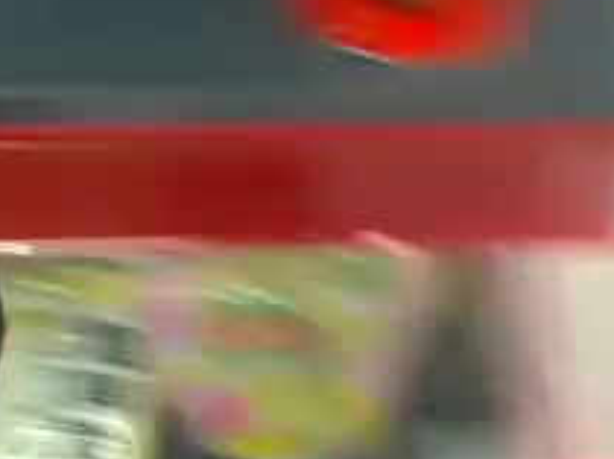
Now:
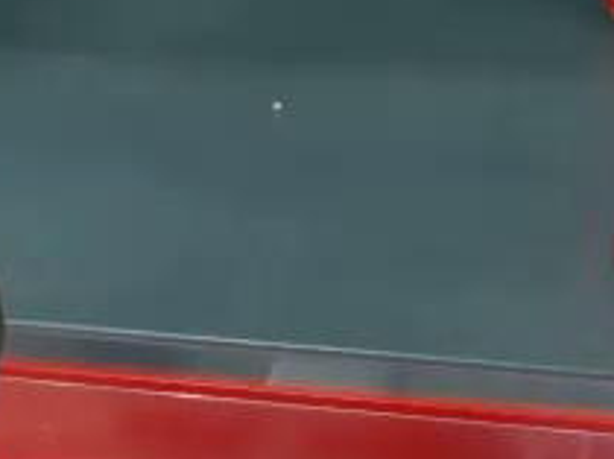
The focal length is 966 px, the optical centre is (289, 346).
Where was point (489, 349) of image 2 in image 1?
[177, 88]
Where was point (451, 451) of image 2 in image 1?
[151, 187]
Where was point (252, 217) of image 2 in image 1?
out of view
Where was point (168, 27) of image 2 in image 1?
out of view
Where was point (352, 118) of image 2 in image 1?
out of view
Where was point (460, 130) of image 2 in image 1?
out of view
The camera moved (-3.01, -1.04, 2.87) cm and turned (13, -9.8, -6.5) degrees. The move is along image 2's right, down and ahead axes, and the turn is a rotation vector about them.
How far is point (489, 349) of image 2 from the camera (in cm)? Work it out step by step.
In image 1: (177, 88)
Lens distortion: small
Corrected for the turn = (177, 88) rotated by (-13, 9.8, 6.5) degrees = (361, 312)
Shift in x = 361 − 489 = -128 px
Pixels from centre = 361 − 289 = 72 px
Depth = (focal length × move right − pixels from centre × move ahead) ÷ shift = (966 × (-3.01) − 72 × 2.87) ÷ (-128) = (-2907.66 − 206.64) ÷ (-128) = -3114.3 ÷ (-128) = 24.3 cm
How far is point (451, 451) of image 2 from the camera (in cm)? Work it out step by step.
In image 1: (151, 187)
Lens distortion: small
Corrected for the turn = (151, 187) rotated by (-13, 9.8, 6.5) degrees = (324, 403)
Shift in x = 324 − 451 = -127 px
Pixels from centre = 324 − 289 = 35 px
Depth = (focal length × move right − pixels from centre × move ahead) ÷ shift = (966 × (-3.01) − 35 × 2.87) ÷ (-127) = (-2907.66 − 100.45) ÷ (-127) = -3008.11 ÷ (-127) = 23.7 cm
